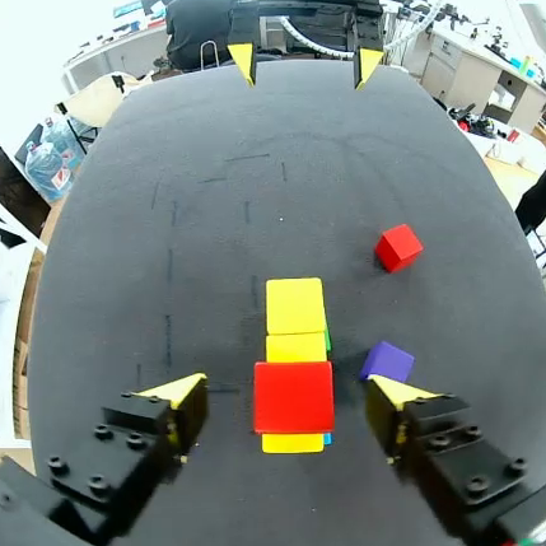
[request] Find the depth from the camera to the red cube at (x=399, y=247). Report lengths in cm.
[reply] 22.6 cm.
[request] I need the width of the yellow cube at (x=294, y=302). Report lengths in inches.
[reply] 1.2 in.
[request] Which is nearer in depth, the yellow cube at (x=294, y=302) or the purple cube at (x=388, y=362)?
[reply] The yellow cube.
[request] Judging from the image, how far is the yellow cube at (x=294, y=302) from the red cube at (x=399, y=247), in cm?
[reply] 13.4 cm.
